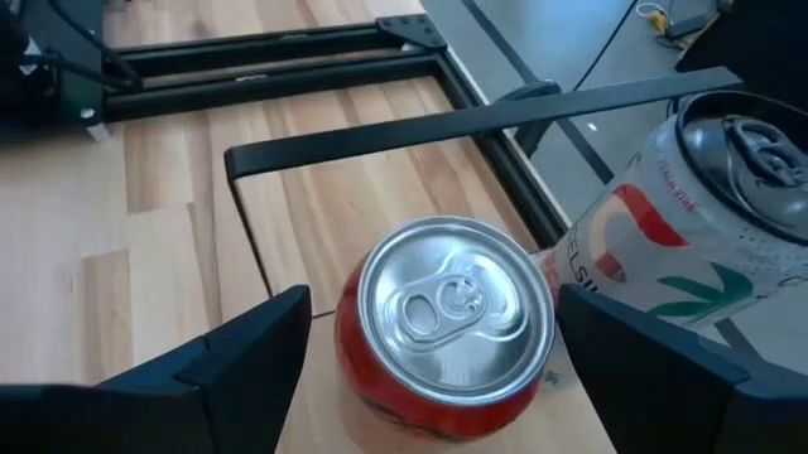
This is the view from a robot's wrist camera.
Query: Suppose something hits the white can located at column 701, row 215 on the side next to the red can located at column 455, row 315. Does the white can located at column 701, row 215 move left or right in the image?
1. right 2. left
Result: 1
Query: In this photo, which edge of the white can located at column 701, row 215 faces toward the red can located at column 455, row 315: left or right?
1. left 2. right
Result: 1
